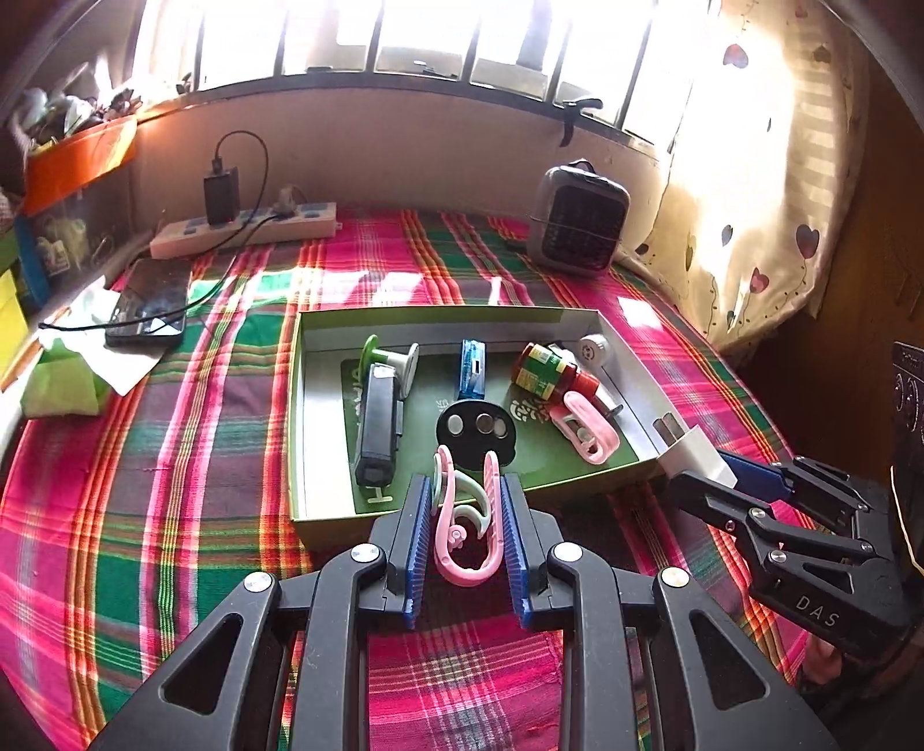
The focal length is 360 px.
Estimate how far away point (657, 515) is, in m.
0.20
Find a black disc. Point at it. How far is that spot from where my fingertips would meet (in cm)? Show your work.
Where the fingertips would meet: at (460, 485), depth ≈ 13.1 cm
Black disc: at (477, 431), depth ≈ 19.6 cm
Ahead = object depth − fingertip depth = 19.6 − 13.1 = 6.5 cm
Right of the fingertips ≈ 0.9 cm
Down from the fingertips ≈ -1.3 cm
Total distance = √(ahead² + right² + down²) = √(6.5² + 0.9² + (-1.3)²) = 6.7 cm
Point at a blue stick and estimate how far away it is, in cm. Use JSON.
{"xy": [474, 370], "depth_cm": 21.6}
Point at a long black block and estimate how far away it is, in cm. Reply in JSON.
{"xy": [379, 431], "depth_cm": 17.4}
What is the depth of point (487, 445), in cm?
19.5
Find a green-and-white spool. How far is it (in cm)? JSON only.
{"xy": [388, 361], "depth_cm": 21.1}
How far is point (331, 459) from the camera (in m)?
0.18
